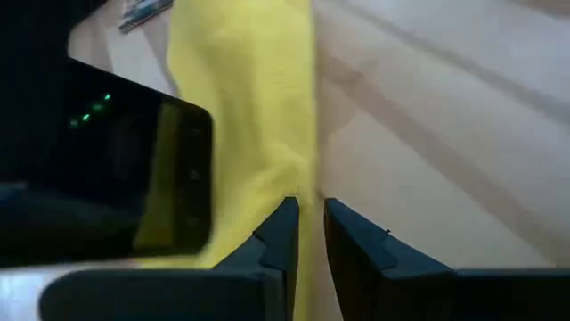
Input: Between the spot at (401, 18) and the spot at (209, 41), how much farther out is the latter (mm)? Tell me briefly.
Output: Approximately 26mm.
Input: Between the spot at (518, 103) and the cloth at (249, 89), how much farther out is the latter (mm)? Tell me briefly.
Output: Approximately 46mm.
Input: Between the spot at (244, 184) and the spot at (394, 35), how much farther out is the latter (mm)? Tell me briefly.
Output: Approximately 25mm.
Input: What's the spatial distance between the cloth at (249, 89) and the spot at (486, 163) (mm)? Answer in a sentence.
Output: My estimate is 121mm.
